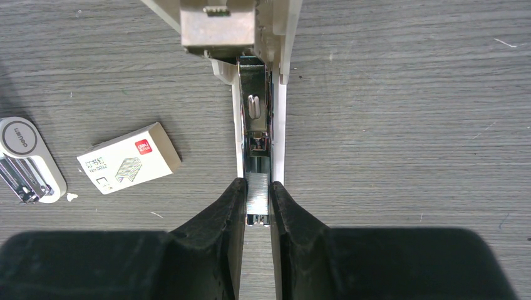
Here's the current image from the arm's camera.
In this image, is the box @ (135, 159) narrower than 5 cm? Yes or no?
Yes.
